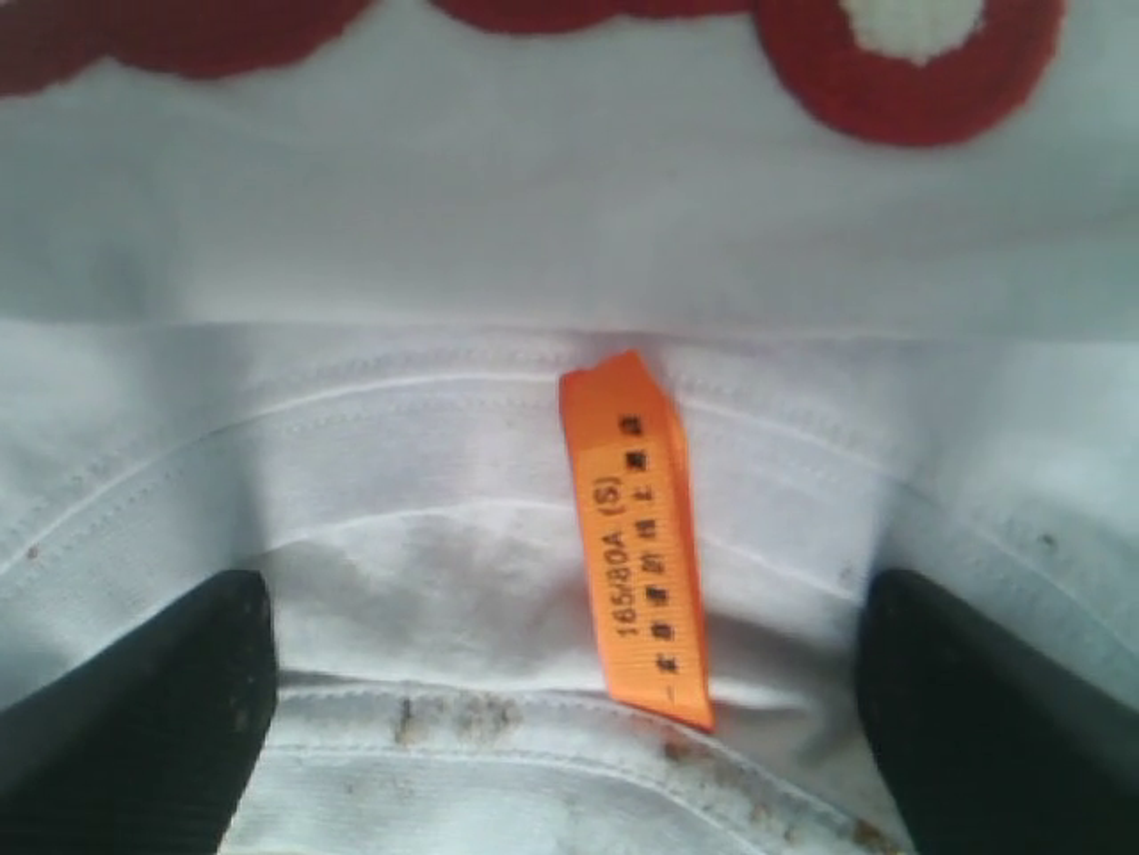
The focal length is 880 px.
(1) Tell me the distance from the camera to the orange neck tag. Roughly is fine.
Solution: about 0.11 m
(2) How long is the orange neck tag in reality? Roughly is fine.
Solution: about 0.05 m
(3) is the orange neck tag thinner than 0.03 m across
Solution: yes
